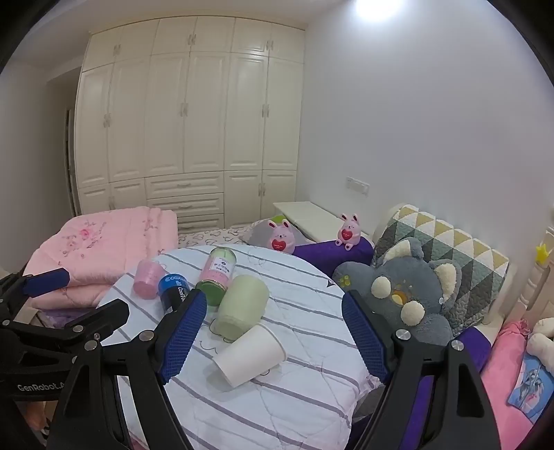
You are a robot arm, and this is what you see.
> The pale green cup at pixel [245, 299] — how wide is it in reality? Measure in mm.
Around 73 millimeters across.
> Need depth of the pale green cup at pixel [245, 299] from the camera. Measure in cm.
The pale green cup at pixel [245, 299] sits about 34.4 centimeters away.
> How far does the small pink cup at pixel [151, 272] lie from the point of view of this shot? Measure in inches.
The small pink cup at pixel [151, 272] sits about 15.8 inches away.
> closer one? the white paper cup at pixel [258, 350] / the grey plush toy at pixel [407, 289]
The white paper cup is closer.
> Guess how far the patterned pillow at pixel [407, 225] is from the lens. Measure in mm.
Depth: 884 millimeters.
